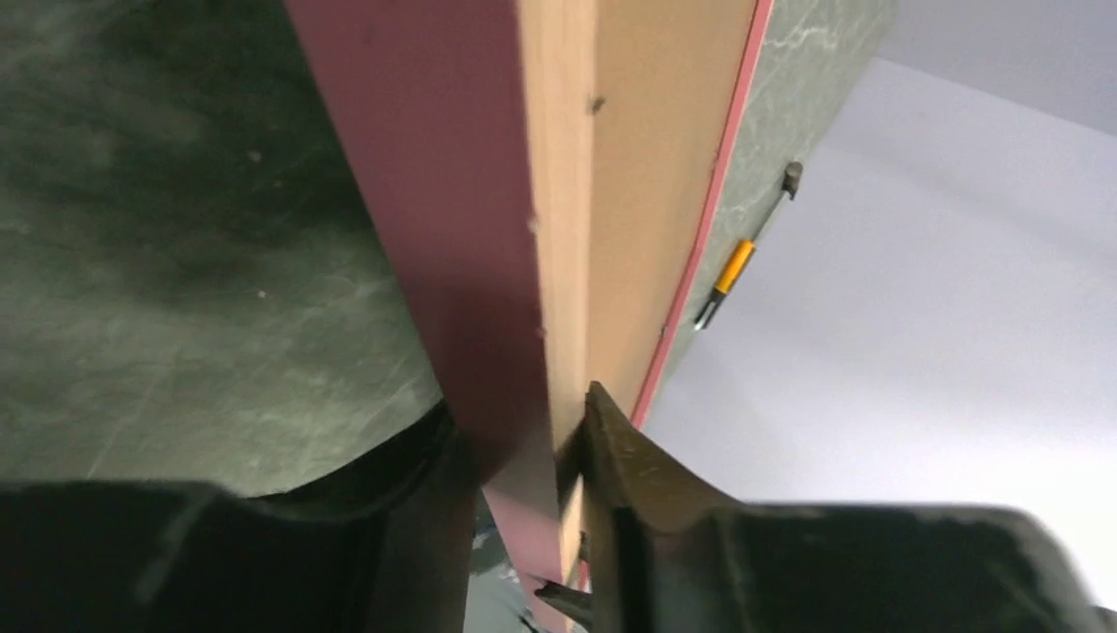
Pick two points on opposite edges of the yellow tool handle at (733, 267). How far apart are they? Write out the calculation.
True size ~ 7.6 cm
Edge pixels: (719, 292), (750, 240)
Size in the image = sqrt((750 - 719)**2 + (292 - 240)**2) = 61 px
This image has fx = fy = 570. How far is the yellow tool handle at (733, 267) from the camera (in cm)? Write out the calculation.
Depth = focal length * true size / size in the image = 570 * 7.6 / 61 = 71.0 cm
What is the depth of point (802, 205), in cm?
86.8
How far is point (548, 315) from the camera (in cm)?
7.3
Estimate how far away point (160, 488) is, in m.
0.04
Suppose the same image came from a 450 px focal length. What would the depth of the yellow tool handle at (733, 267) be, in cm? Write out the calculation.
Depth = focal length * true size / size in the image = 450 * 7.6 / 61 = 56.1 cm
